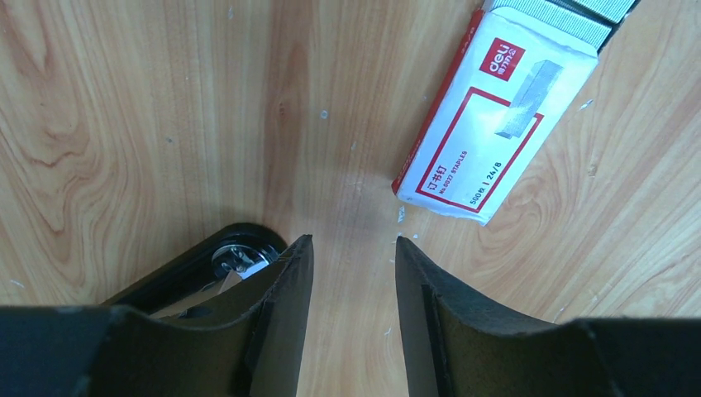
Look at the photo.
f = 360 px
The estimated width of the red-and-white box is 0.04 meters.
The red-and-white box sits 0.11 meters from the camera.
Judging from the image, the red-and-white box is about 0.07 meters long.
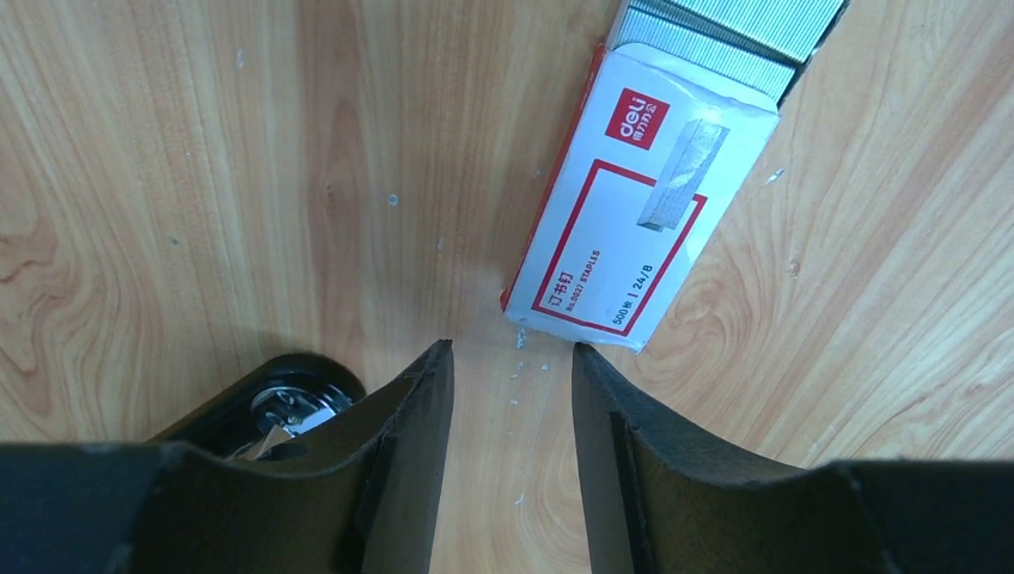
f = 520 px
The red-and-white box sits 0.10 meters from the camera.
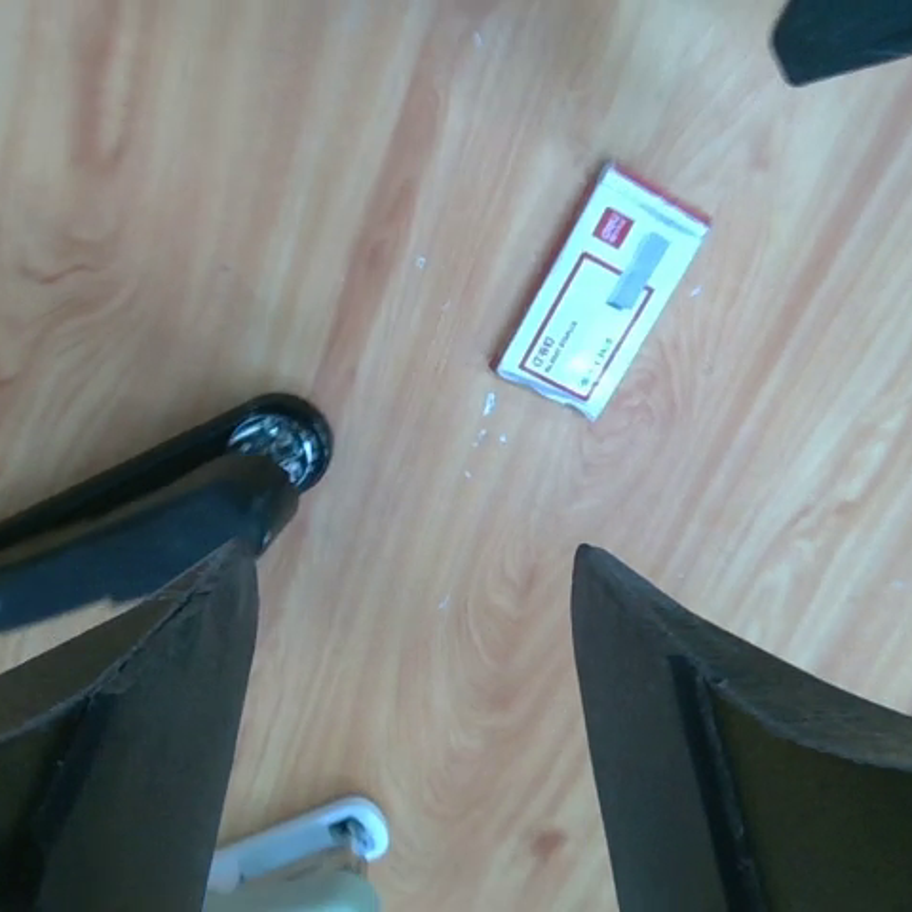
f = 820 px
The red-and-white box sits 0.26 meters from the camera.
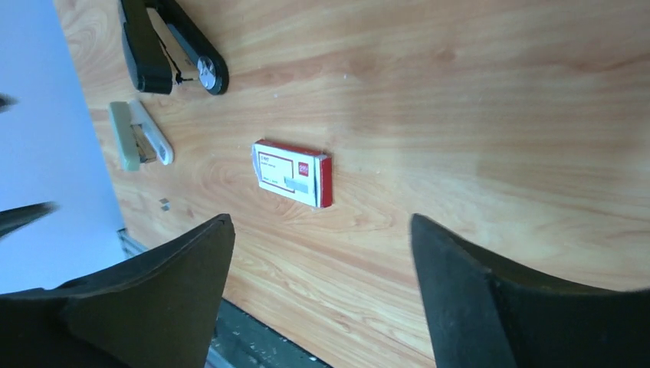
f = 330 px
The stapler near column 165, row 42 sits 0.28 meters from the camera.
